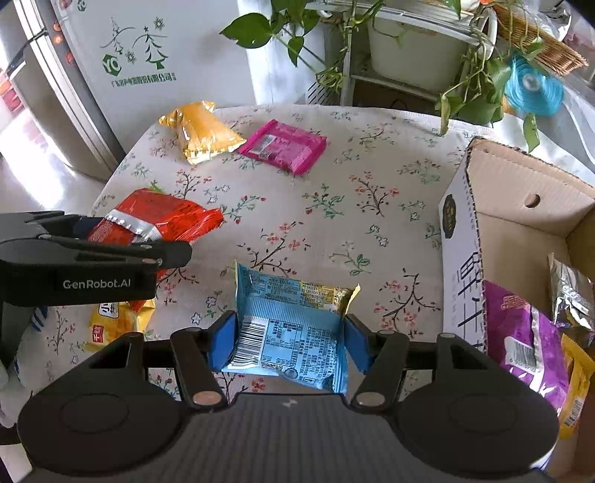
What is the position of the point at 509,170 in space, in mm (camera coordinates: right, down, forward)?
(184, -70, 169)

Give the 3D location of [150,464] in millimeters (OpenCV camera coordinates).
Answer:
(-24, 37, 34)

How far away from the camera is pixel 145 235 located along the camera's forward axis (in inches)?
6.26

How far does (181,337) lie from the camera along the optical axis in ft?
0.285

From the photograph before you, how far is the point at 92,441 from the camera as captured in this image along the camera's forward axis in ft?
0.112

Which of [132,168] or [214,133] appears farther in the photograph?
[132,168]

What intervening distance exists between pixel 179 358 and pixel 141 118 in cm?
61.7

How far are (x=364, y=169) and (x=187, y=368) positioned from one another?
10.57 inches

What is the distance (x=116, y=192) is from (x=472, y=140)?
388 millimetres

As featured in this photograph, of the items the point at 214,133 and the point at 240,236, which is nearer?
the point at 240,236

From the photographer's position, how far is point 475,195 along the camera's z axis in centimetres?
20.5

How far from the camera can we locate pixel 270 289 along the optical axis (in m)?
0.140

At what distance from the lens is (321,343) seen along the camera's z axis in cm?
12.9

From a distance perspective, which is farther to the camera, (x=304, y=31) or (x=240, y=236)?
(x=304, y=31)

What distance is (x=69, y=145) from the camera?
2.143 feet

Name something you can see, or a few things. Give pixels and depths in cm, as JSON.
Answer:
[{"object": "box wall", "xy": [461, 282], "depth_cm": 16.4}, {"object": "blue packet", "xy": [294, 327], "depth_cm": 13.1}]

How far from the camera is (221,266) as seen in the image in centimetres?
23.0

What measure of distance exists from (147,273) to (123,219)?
0.078m
